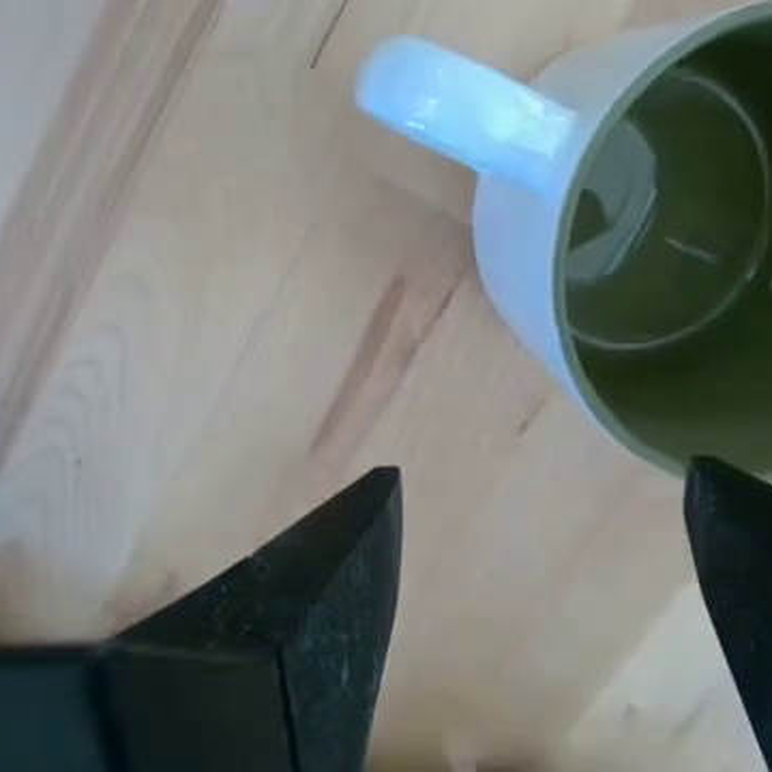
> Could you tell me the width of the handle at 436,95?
1.7 centimeters
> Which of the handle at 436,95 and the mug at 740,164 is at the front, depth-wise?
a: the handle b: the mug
a
